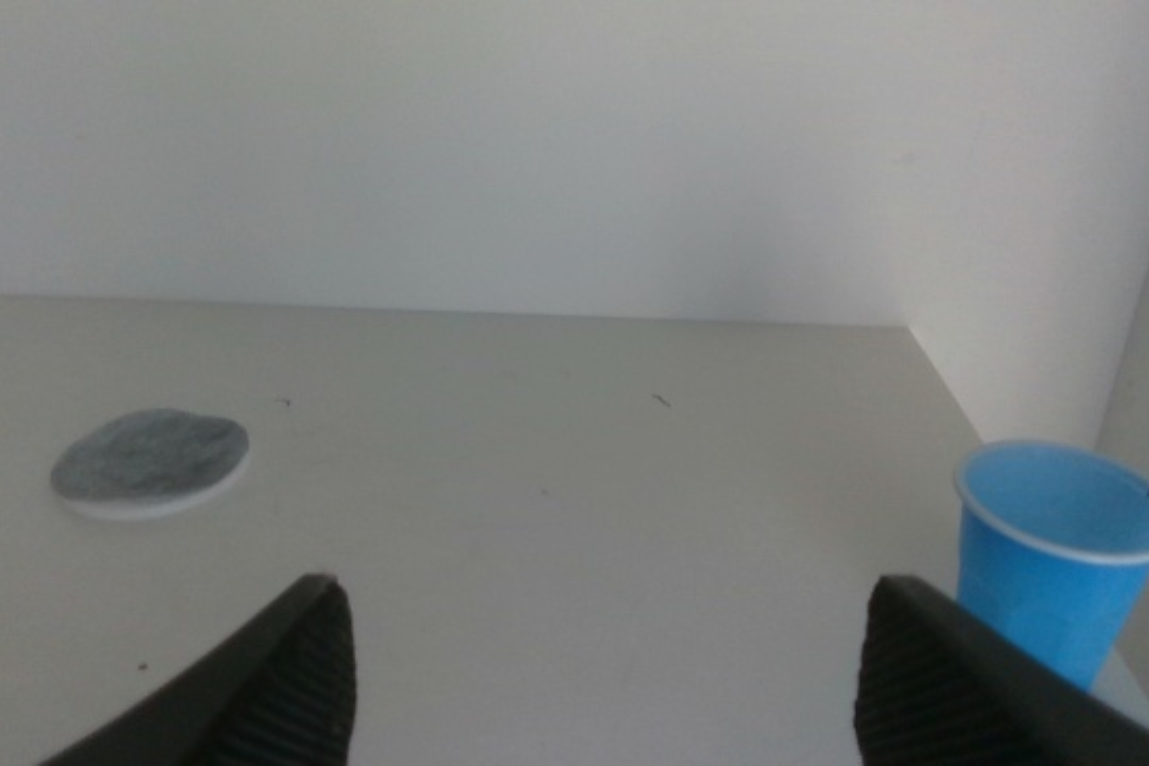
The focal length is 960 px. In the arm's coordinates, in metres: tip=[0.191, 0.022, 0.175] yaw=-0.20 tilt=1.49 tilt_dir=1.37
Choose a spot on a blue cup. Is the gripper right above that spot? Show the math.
Blue cup: at (1060, 558)
Spot straight below the gripper: below the image
Error right in the image ~ 0.153 m
Error up in the image ~ 0.163 m
Image right, in the arm's axes = (cos(yaw), sin(yaw)) = (cos(-0.20), sin(-0.20)) = (0.980, -0.199)
Image up, in the arm's axes = (-sin(yaw), cos(yaw)) = (0.199, 0.980)
Move = error right * image right + error up * image up = 0.153 * (0.980, -0.199) + 0.163 * (0.199, 0.980) = (0.182, 0.129) m
New position = tip + move = (0.191, 0.022) + (0.182, 0.129) = (0.373, 0.151) m
Distance to move = sqrt(0.182**2 + 0.129**2) = 0.223 m
Lined up (within 0.02 m)? 0.223 >= 0.02, so no
